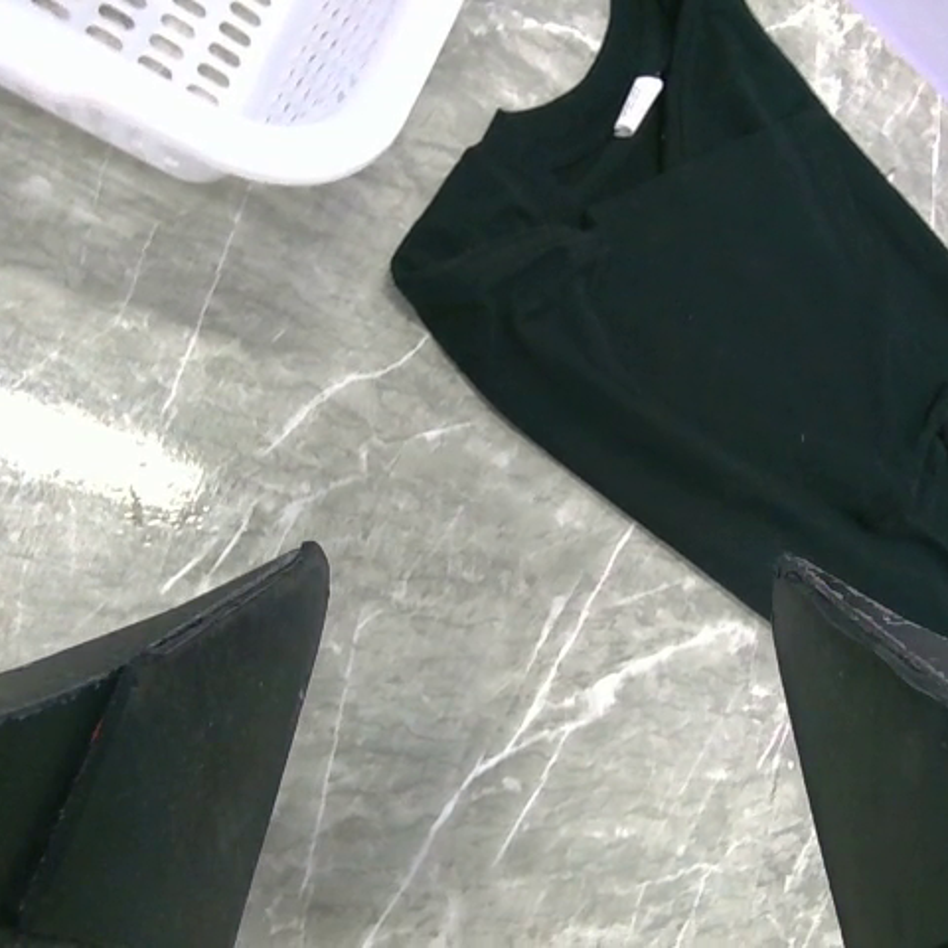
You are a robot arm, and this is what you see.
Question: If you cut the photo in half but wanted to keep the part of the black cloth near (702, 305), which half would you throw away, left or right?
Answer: left

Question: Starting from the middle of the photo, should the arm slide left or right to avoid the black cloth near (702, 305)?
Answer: left

